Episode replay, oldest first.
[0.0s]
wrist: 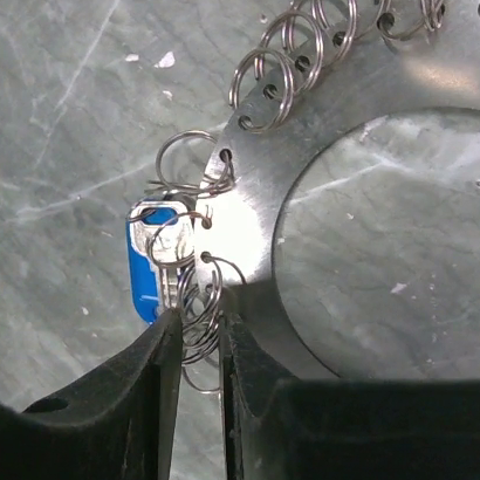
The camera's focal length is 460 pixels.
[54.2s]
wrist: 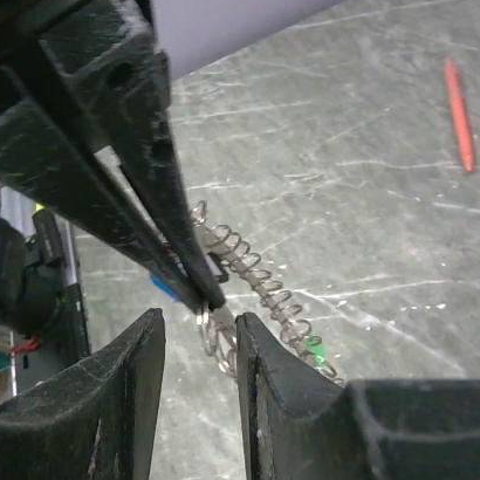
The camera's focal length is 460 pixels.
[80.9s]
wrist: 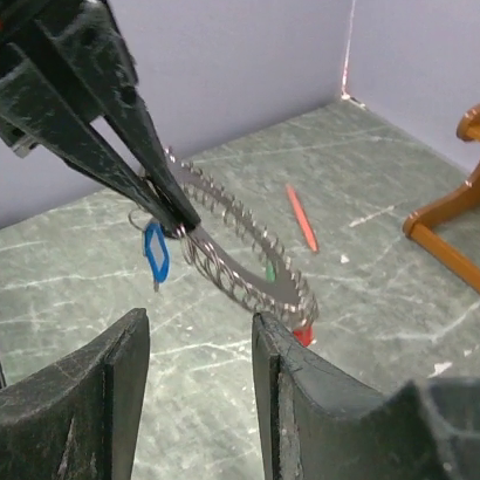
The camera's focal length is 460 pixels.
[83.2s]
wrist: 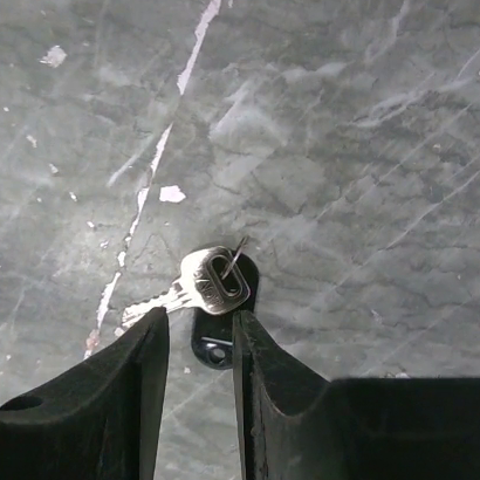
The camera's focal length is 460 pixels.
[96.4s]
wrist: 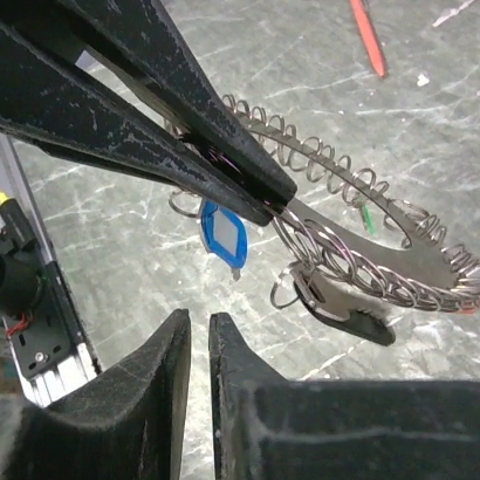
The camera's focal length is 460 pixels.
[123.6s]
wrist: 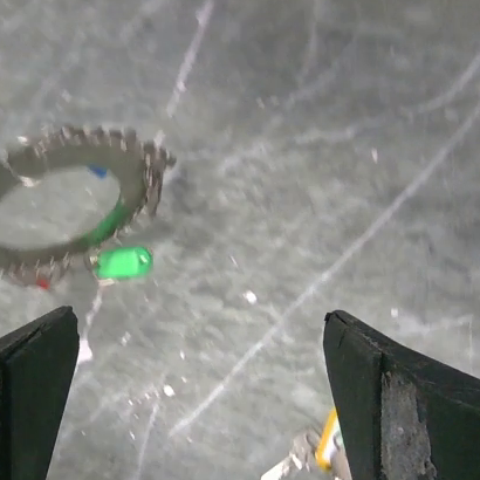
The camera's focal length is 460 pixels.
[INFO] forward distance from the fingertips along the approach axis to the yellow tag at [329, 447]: 0.7 inches
